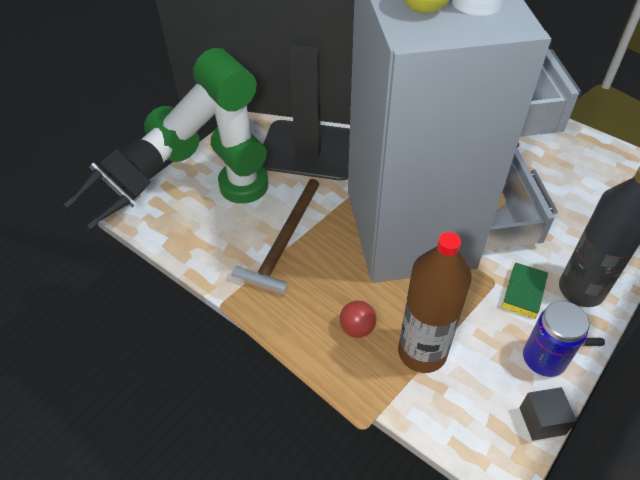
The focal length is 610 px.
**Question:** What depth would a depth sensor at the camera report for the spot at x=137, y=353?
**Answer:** About 201 centimeters

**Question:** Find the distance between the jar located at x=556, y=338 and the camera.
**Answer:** About 96 centimeters

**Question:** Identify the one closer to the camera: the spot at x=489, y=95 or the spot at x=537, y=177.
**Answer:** The spot at x=489, y=95

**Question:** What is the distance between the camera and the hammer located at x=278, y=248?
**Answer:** About 120 centimeters

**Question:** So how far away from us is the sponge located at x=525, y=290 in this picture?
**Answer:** About 114 centimeters

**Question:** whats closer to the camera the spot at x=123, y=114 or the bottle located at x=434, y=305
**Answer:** The bottle located at x=434, y=305

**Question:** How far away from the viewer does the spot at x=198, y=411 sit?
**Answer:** About 188 centimeters

